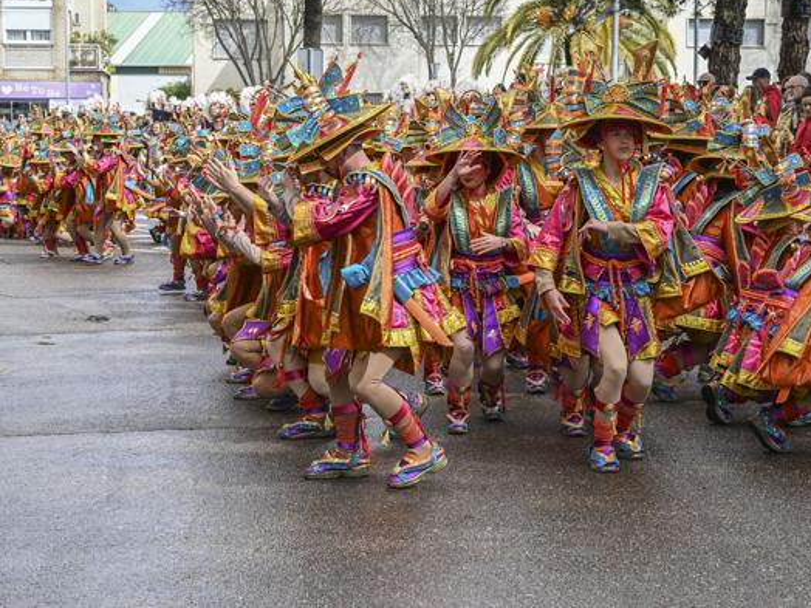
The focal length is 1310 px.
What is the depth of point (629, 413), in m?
6.95
